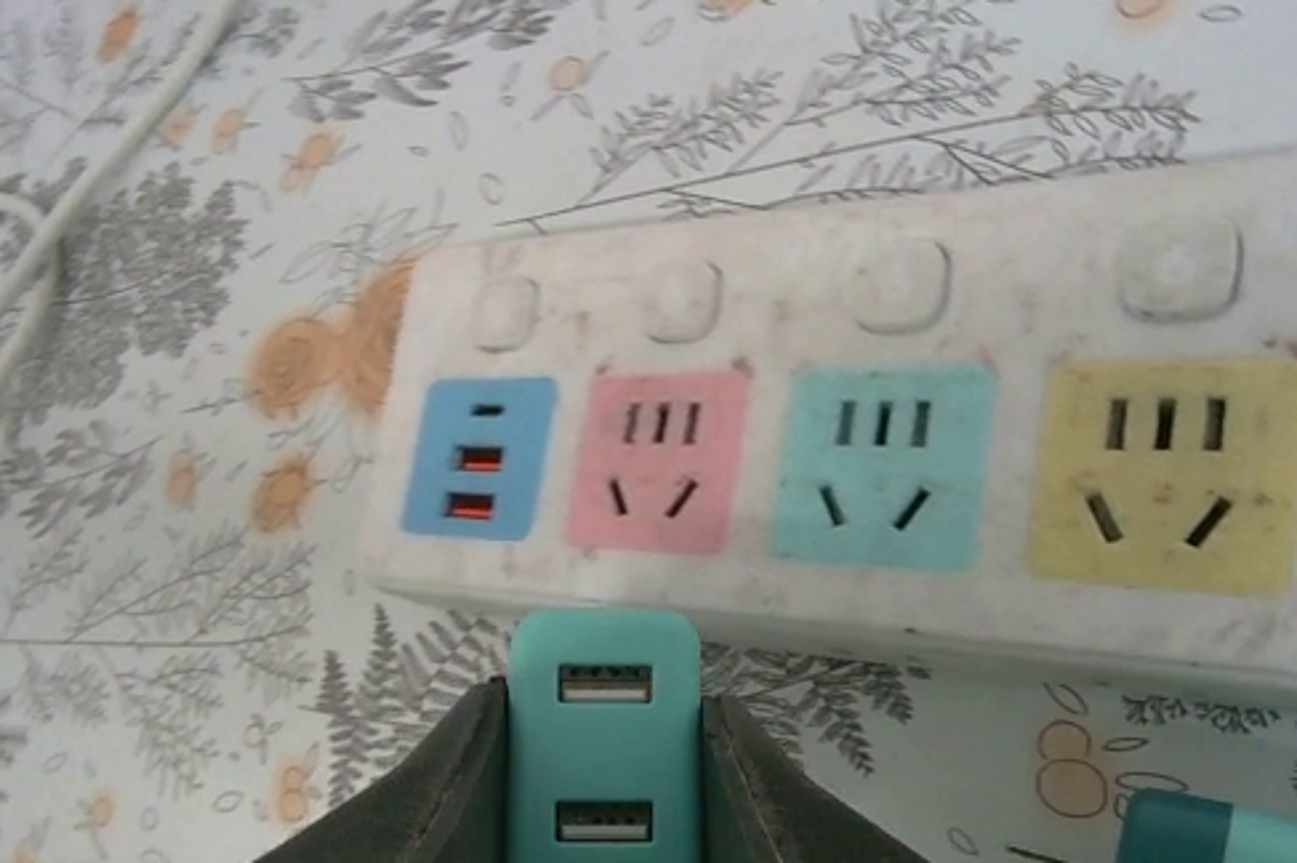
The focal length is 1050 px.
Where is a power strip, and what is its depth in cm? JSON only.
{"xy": [1255, 520], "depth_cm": 14.2}
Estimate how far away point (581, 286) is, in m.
0.210
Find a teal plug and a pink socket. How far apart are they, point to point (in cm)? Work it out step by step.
Teal plug: at (603, 797), depth ~ 13.4 cm
Pink socket: at (661, 464), depth ~ 19.2 cm
Offset in the image plane ~ 5.0 cm
Depth offset = 19.2 - 13.4 = 5.8 cm
Total distance = sqrt(offset in the image plane**2 + depth offset**2) = sqrt(5.0**2 + 5.8**2) = 7.7 cm
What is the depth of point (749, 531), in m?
0.181
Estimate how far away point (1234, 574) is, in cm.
14.2
